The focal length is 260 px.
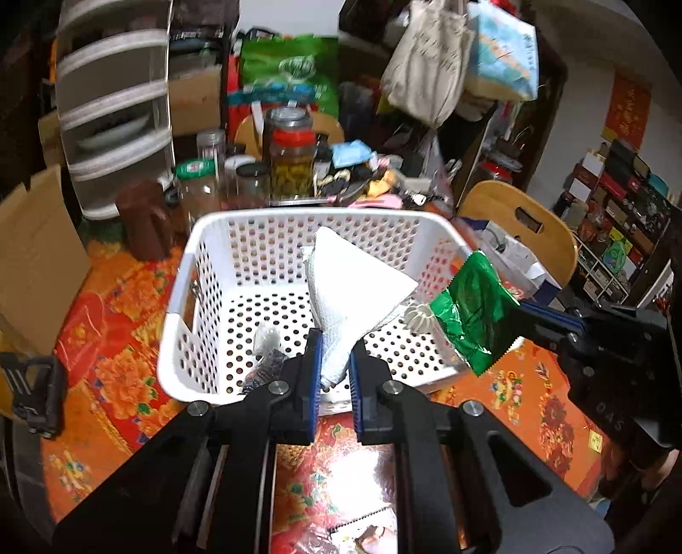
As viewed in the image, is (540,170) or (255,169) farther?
(540,170)

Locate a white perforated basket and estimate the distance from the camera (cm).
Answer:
[221, 238], 28.0 cm

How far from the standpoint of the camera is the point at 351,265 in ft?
0.459

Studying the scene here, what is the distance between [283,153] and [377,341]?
0.376 m

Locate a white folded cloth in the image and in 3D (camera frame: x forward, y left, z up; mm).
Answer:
[353, 286], at (130, -10, -9)

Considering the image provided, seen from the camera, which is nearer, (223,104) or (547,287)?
(547,287)

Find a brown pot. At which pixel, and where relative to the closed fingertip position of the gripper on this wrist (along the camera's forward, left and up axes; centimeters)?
[142,220], offset (18.5, 29.0, 10.6)

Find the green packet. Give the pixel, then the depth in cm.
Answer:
[472, 315], 15.9 cm

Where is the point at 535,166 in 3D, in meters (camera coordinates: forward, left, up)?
(2.242, -2.383, 1.197)

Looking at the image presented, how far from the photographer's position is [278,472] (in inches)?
7.62

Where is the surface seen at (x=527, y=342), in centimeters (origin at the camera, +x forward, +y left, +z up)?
(34.0, -32.5, -12.6)

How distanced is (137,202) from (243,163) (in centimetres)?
19.6

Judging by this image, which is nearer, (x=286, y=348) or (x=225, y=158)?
(x=286, y=348)

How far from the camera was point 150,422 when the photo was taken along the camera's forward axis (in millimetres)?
196

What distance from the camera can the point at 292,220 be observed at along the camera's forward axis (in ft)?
0.969

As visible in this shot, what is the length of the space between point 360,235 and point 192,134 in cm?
73.1

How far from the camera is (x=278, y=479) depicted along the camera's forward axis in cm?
18.8

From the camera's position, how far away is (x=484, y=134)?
168.6 centimetres

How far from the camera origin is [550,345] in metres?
0.108

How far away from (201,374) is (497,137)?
2.423m

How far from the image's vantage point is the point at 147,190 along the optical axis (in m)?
0.325

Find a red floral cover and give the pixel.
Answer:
[111, 324]
